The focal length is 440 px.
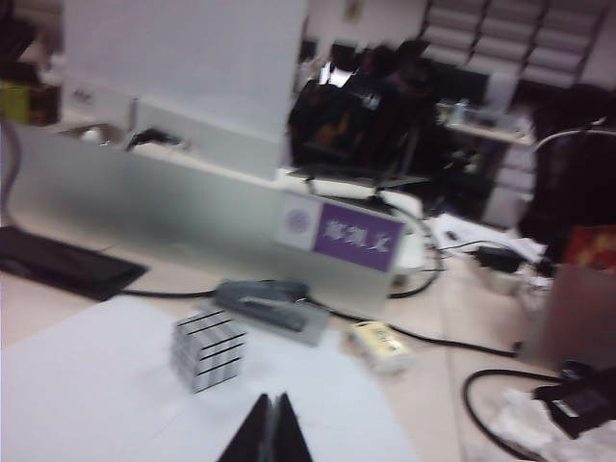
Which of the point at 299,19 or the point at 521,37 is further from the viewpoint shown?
the point at 521,37

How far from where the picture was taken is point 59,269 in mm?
618

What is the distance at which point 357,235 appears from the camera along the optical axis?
2.078 ft

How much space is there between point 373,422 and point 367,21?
19.922 ft

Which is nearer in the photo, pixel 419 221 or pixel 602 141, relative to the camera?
pixel 602 141

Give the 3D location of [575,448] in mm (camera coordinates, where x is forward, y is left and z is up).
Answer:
(457, -273, -228)

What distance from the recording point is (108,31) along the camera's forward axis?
0.837m

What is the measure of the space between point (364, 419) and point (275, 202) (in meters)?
0.319

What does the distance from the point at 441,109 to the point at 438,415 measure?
3.588 m

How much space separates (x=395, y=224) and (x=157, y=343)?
34.7 centimetres

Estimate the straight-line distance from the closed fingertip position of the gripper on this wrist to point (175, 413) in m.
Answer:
0.401

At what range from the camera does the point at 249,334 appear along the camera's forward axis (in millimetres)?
585

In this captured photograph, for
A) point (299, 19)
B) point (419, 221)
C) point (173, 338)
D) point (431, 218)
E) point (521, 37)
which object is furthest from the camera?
point (521, 37)

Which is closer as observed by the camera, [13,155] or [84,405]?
[84,405]

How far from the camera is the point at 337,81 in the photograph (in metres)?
3.142

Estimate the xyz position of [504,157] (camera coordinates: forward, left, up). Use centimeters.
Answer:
(359.8, -156.5, 59.1)

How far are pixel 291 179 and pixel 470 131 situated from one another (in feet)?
10.357

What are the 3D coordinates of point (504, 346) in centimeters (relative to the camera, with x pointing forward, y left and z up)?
(68.3, -29.7, -18.1)

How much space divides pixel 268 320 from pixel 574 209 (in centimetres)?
57.2

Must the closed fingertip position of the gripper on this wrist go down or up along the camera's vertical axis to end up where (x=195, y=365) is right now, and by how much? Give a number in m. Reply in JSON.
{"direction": "down", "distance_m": 0.106}

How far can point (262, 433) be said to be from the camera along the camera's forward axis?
0.083m

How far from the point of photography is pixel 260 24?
705 millimetres

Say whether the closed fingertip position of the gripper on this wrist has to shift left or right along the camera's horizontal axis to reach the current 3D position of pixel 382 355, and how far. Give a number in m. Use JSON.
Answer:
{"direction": "right", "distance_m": 0.096}

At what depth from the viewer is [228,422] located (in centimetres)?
44.8

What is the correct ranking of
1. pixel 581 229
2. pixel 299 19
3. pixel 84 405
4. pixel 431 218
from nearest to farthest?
1. pixel 84 405
2. pixel 581 229
3. pixel 299 19
4. pixel 431 218

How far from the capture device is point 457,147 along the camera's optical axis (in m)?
3.548

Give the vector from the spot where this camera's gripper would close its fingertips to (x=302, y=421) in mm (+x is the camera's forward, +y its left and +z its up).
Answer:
(370, 3, -166)
